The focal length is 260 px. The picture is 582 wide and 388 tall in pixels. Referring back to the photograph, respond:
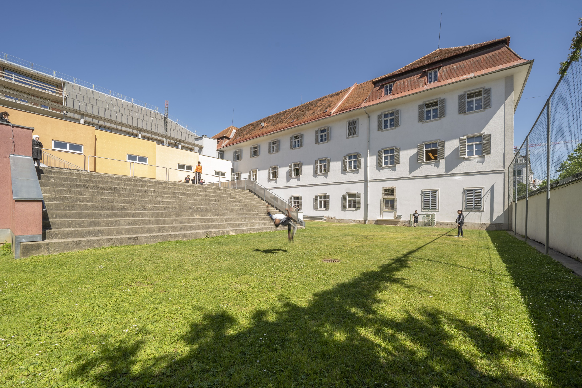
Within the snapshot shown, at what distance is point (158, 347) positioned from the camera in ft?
9.27

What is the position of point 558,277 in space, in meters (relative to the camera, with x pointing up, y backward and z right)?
(-1.67, -5.16, 5.34)

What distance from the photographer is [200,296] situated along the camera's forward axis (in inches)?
172

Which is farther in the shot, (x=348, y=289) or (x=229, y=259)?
(x=229, y=259)

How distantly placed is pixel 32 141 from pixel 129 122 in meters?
35.8

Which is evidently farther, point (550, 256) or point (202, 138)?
point (202, 138)

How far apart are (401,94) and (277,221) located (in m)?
19.3

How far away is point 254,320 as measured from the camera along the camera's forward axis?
346 cm

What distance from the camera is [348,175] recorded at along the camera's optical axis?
24875 mm

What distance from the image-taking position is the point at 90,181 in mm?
12062

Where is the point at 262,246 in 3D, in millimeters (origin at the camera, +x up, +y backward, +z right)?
(-1931, -9508, -1049)

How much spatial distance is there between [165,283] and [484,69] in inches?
925

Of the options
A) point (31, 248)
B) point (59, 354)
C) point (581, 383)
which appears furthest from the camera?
point (31, 248)

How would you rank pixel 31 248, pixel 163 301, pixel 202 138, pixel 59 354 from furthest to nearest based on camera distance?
1. pixel 202 138
2. pixel 31 248
3. pixel 163 301
4. pixel 59 354

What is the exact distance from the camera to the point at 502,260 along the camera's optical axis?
7293mm

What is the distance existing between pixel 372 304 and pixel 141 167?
22779mm

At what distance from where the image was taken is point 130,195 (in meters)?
12.2

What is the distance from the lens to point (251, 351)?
2.77 metres

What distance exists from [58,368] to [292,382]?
7.35ft

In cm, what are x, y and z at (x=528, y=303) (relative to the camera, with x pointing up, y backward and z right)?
(-171, -402, 370)

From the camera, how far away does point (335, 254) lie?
26.3ft

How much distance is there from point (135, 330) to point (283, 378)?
2.03 m

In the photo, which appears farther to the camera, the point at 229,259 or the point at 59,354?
the point at 229,259
